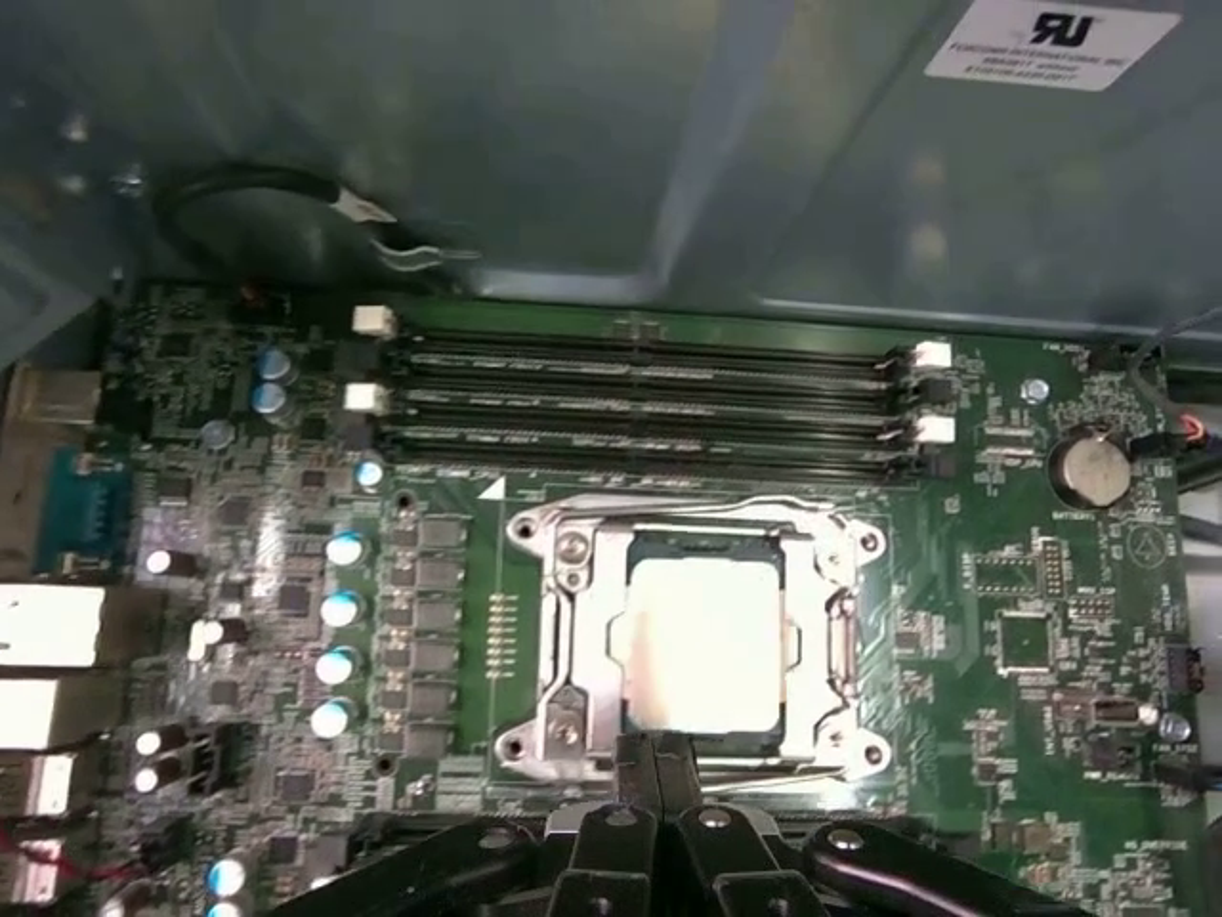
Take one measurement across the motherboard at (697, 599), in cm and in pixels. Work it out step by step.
Real size ≈ 28.2 cm
Endpoints: (159, 599), (1184, 599)
Size in the image = 1184 − 159 = 1025 px
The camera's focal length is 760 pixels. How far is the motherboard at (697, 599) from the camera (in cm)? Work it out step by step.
Distance = focal length × real size ÷ size in the image = 760 × 28.2 ÷ 1025 = 20.9 cm
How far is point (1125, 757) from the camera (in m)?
0.202
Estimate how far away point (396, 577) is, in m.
0.196
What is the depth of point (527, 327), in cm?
21.1
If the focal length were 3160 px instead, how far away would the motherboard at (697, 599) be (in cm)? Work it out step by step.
Distance = focal length × real size ÷ size in the image = 3160 × 28.2 ÷ 1025 = 86.9 cm
